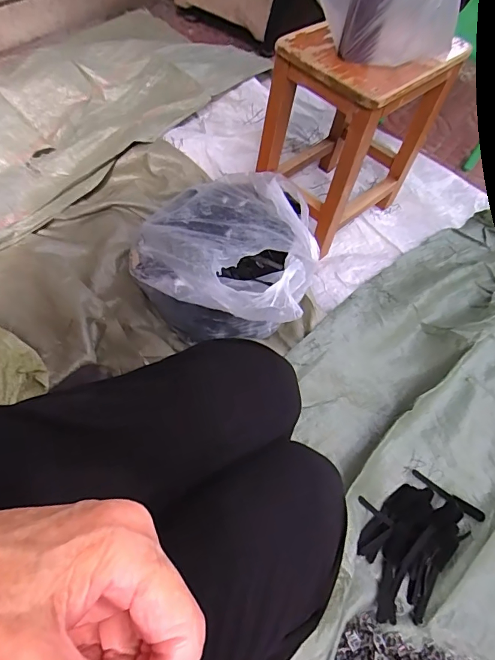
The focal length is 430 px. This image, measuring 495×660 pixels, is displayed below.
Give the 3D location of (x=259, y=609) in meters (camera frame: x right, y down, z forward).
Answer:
(0.008, 0.186, 0.282)

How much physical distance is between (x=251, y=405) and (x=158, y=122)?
0.900m

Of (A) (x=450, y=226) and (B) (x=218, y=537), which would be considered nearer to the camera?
(B) (x=218, y=537)

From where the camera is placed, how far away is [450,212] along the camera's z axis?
1.089 meters

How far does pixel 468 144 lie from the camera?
1365 millimetres

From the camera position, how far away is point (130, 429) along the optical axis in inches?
12.72

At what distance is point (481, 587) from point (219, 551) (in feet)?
1.807

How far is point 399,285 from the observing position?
2.982 ft

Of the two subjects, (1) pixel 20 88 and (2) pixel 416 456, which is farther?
(1) pixel 20 88

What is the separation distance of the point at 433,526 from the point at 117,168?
0.963 meters

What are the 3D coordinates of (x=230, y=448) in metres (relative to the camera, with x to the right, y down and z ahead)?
(-0.014, 0.098, 0.353)

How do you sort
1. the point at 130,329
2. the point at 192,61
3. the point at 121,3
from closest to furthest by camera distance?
the point at 130,329 < the point at 192,61 < the point at 121,3

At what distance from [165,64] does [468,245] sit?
0.881 metres

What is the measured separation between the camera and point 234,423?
366 mm

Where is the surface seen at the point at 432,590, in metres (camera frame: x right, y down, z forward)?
(0.272, 0.383, 0.625)

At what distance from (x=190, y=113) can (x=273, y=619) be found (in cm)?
109.4

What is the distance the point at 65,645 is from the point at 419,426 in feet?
2.376

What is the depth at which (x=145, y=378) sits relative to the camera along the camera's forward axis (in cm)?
36.2

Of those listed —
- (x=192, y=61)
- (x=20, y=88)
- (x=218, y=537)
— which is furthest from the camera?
(x=192, y=61)

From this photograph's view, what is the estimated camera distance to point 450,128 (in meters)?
1.406

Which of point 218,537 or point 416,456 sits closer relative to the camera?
point 218,537

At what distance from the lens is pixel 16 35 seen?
3.931ft

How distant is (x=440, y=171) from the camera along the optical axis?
3.972 ft
